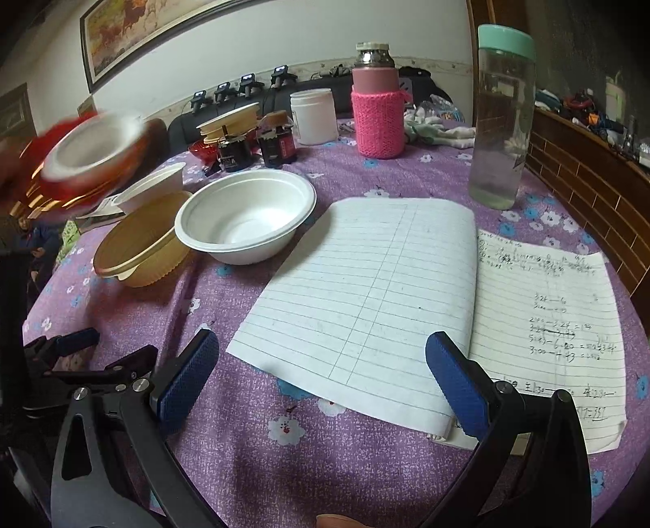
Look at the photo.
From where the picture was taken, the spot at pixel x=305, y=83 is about 1.187m away.
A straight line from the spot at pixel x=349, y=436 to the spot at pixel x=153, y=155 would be 1.883m long.
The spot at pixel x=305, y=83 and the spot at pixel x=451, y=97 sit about 0.968m from each other.
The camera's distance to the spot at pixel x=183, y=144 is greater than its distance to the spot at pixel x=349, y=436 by 1.195m.
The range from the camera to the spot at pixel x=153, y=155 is 1.320m.
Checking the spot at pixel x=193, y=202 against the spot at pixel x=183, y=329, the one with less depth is the spot at pixel x=183, y=329.
